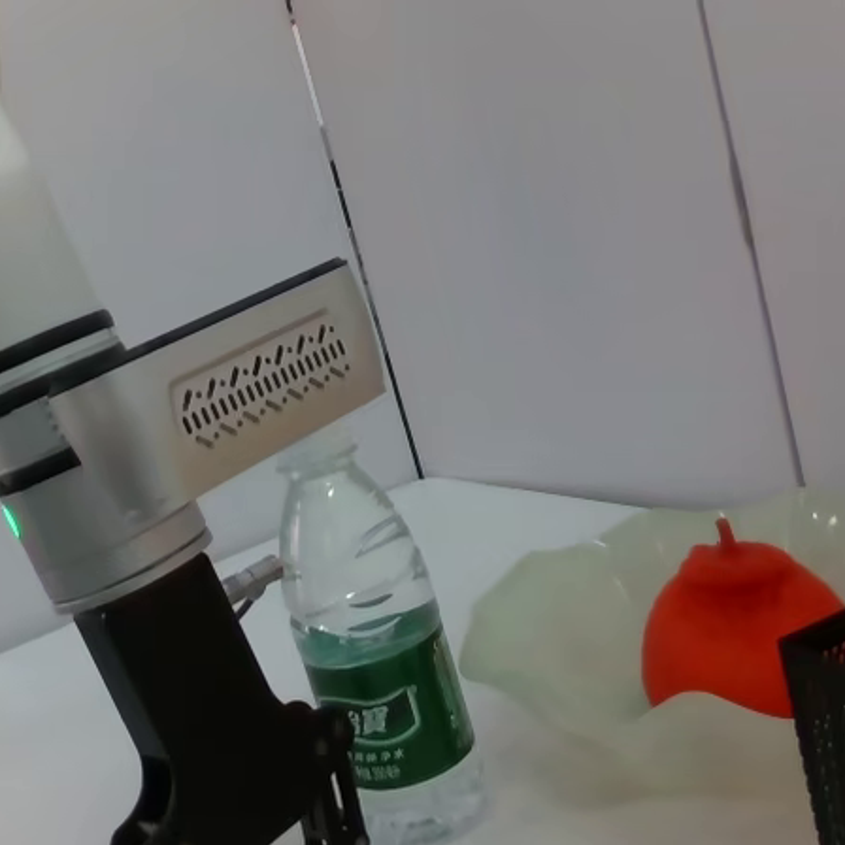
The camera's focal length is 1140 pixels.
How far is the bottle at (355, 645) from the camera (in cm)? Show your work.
Real span ≈ 5.8 cm
Edges: (301, 663), (440, 617)
Span in the image = √((440 − 301)² + (663 − 617)²) = 146 px
Distance = focal length × real span ÷ span in the image = 1140 × 5.8 ÷ 146 = 45.3 cm
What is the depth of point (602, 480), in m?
0.81
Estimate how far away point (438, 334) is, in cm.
92.3
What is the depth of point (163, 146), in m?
0.91
